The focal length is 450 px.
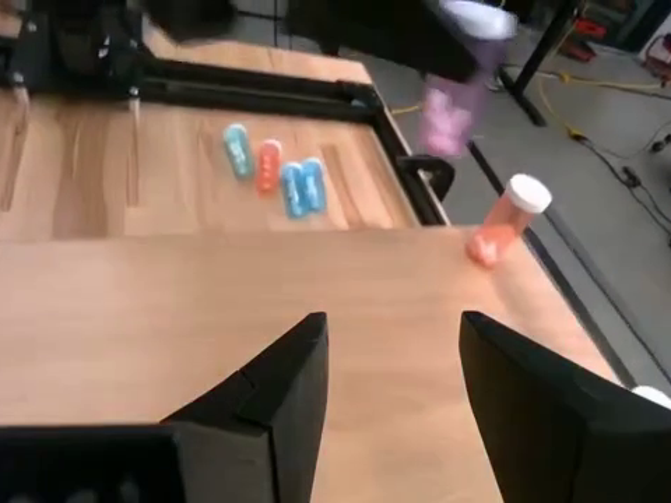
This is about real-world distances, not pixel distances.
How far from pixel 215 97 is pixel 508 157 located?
2.157 meters

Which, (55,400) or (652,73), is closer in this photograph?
(55,400)

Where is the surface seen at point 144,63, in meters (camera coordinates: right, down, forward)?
(-0.226, -0.223, 0.545)

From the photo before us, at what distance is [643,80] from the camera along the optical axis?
156.45 inches

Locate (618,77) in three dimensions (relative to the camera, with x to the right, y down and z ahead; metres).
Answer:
(2.487, -1.530, 3.805)

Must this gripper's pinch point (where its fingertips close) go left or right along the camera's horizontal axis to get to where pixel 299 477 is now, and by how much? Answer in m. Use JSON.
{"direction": "left", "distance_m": 0.022}

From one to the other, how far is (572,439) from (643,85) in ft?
16.222

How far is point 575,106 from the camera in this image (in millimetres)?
3137

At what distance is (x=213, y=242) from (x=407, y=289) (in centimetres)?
11.4

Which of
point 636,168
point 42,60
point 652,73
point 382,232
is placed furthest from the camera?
point 652,73

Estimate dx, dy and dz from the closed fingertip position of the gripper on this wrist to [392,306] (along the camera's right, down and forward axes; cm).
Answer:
(1.6, 1.3, 14.6)

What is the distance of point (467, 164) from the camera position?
2258 mm

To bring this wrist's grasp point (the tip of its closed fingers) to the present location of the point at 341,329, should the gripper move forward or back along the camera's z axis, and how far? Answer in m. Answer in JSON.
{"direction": "forward", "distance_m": 0.128}

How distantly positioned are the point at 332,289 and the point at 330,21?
0.134 m

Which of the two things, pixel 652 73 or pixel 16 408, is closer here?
pixel 16 408

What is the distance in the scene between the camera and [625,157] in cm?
284.3

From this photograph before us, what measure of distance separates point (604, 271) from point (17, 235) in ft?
7.229

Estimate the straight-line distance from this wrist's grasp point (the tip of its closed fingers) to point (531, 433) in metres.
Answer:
0.043

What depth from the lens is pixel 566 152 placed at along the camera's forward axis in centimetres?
263.9

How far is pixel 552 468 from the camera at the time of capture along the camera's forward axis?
6.5cm

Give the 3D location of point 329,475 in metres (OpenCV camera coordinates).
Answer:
(-0.002, 0.093, 0.188)

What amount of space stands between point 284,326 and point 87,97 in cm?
42.2

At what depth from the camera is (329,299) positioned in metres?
0.246

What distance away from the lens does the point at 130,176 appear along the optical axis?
457 millimetres

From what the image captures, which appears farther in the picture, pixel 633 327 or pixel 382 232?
pixel 633 327

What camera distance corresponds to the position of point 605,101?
3384 millimetres

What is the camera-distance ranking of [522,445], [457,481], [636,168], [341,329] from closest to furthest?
[522,445] < [457,481] < [341,329] < [636,168]
